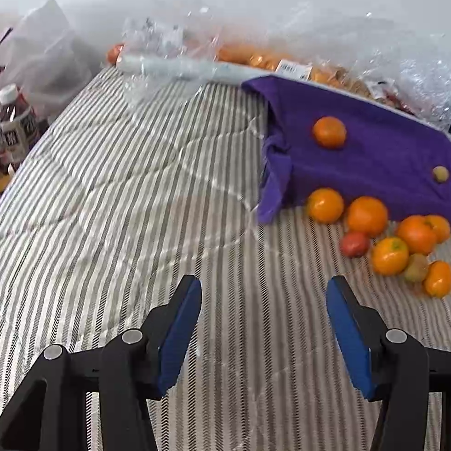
Question: Is it the small yellowish fruit at (440,174) or the striped bed cover that's closer to the camera?
Answer: striped bed cover

Question: Does the single orange measure less than 0.02 meters from side to side?
Answer: No.

Question: What distance separates the small red fruit at (355,244) from the camera, in m? Round it.
Answer: 0.23

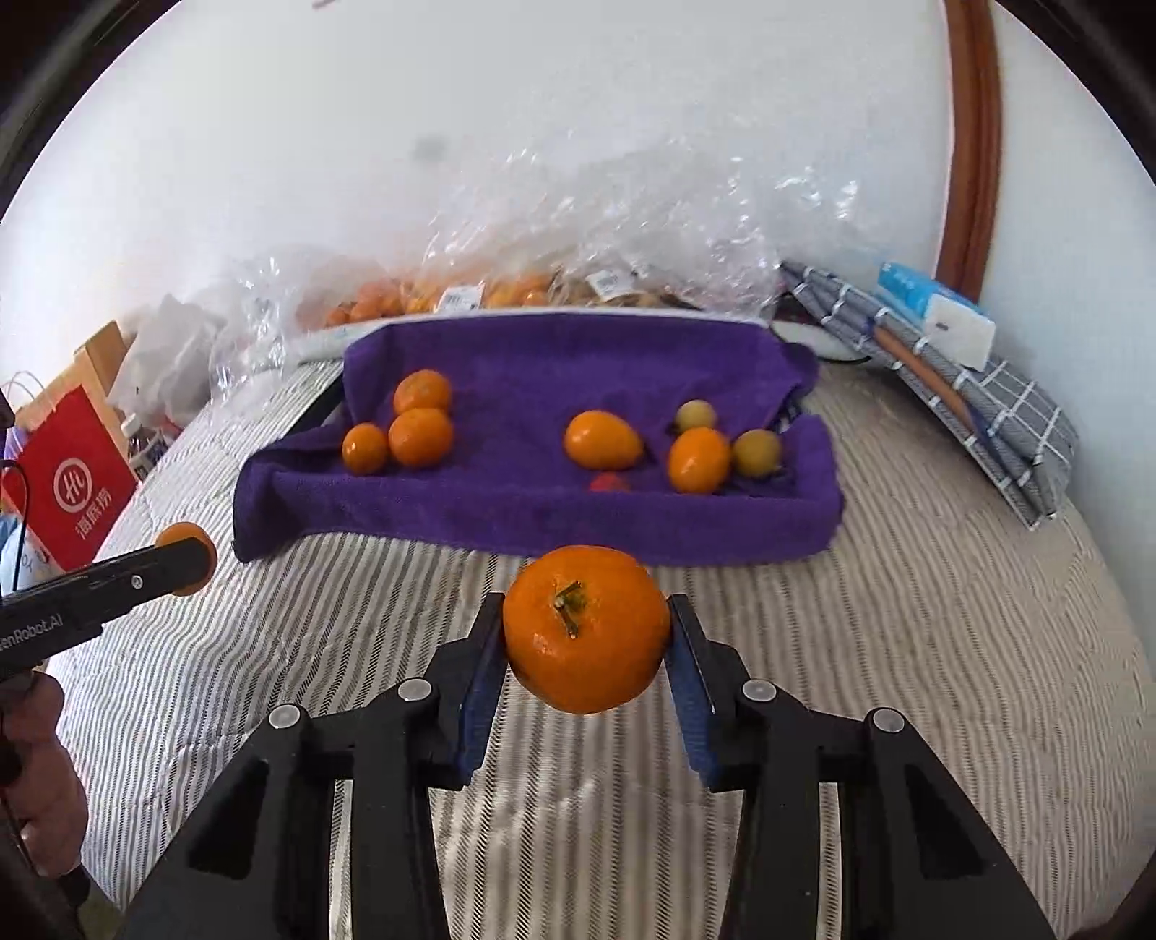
Question: Does the stemmed mandarin measure less than 0.051 meters from side to side?
Answer: Yes.

Question: What distance separates the stemmed mandarin from the camera, in m? Round it.
Answer: 0.09

